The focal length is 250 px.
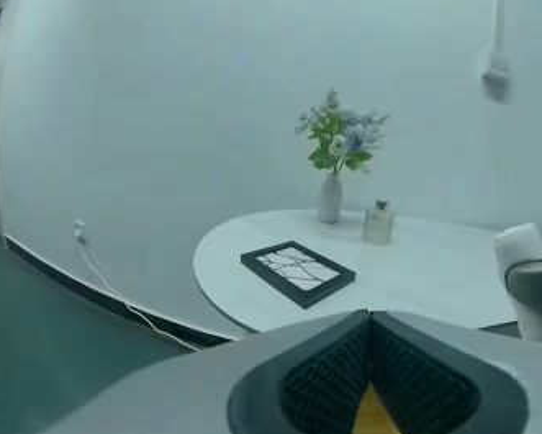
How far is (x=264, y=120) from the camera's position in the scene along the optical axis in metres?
0.82

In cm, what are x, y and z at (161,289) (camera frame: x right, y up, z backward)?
(-49.7, -31.7, -114.1)

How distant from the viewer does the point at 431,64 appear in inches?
23.56

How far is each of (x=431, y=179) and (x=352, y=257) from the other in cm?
48.3

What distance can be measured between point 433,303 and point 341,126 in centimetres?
39.5

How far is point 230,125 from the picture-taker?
0.86 metres

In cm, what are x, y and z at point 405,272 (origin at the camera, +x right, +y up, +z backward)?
(23.3, -10.7, -39.6)

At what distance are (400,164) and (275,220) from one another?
0.45m

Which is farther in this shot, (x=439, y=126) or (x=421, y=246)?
(x=439, y=126)

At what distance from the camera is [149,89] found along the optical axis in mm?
930

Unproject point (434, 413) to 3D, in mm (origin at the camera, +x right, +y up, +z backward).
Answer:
(44, -64, -55)

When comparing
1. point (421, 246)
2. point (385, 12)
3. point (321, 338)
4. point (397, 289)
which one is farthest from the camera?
point (385, 12)

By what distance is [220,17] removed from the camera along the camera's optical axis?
30.77 inches

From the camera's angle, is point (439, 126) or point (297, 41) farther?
point (297, 41)

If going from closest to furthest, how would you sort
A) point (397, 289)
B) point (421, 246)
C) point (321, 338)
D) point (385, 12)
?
point (321, 338)
point (397, 289)
point (421, 246)
point (385, 12)

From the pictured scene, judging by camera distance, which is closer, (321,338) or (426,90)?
(321,338)

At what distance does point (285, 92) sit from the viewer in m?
0.78

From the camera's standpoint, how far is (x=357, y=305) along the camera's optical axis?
0.32 meters

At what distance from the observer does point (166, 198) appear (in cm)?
101.1

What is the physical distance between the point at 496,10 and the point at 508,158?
0.57 meters

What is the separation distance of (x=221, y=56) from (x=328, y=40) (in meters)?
0.38

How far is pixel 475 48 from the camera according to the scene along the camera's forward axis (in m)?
0.53

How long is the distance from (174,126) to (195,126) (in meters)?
0.10
